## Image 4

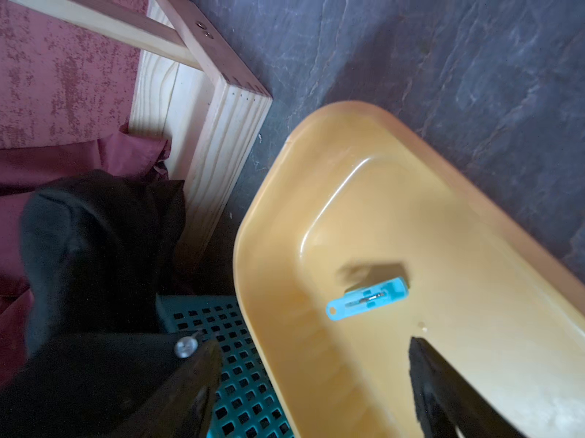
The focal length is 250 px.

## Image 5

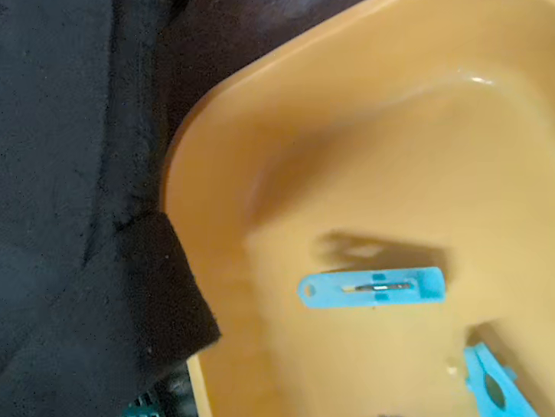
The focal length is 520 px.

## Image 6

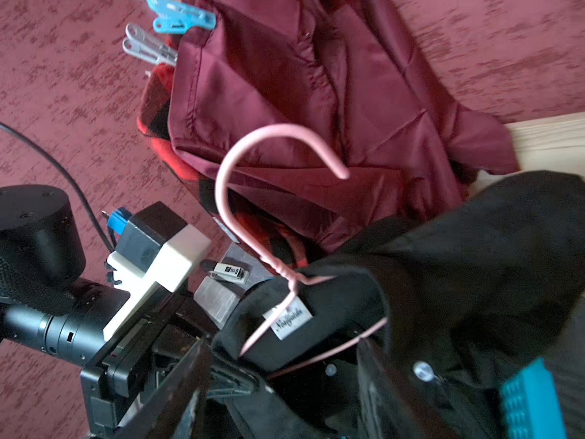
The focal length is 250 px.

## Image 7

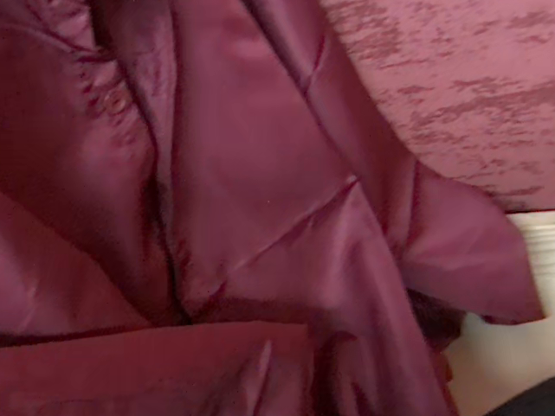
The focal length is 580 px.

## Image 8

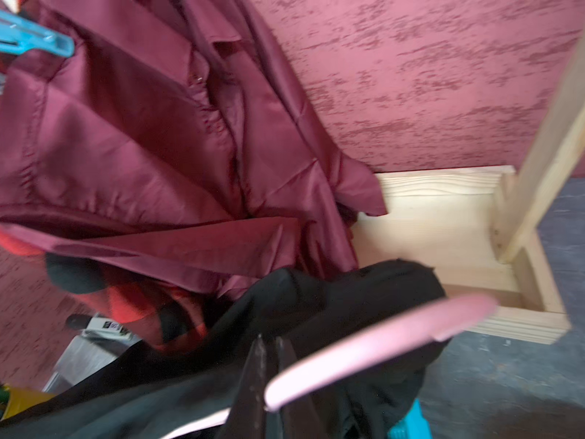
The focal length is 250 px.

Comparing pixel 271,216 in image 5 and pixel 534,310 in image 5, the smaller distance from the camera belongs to pixel 534,310 in image 5.
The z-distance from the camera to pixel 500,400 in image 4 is 0.127 m.
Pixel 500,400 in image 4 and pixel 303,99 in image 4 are 0.241 m apart.
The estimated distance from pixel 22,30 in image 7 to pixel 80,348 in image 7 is 0.134 m.
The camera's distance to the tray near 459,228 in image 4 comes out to 0.136 m.
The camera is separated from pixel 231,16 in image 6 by 0.239 m.
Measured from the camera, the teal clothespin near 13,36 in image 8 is 0.139 m away.
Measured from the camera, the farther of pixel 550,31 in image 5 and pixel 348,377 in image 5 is pixel 348,377 in image 5.
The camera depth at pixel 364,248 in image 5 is 0.247 m.
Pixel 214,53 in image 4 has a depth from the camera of 0.250 m.
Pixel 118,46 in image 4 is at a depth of 0.377 m.
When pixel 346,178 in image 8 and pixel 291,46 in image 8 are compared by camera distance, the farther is pixel 346,178 in image 8.
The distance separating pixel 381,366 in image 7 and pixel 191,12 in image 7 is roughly 0.224 m.
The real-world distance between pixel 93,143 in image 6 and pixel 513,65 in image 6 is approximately 0.824 m.
